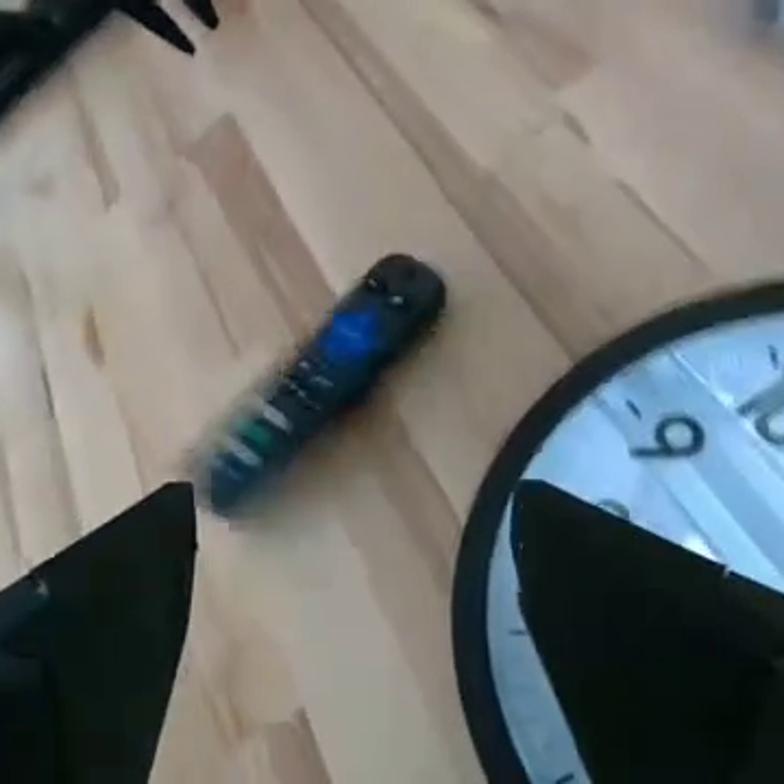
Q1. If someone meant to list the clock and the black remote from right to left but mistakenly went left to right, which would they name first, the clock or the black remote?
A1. The black remote.

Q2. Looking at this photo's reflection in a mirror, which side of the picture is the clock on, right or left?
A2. Left.

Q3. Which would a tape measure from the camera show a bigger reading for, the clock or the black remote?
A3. The black remote.

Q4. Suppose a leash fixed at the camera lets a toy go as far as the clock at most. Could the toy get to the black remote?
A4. No.

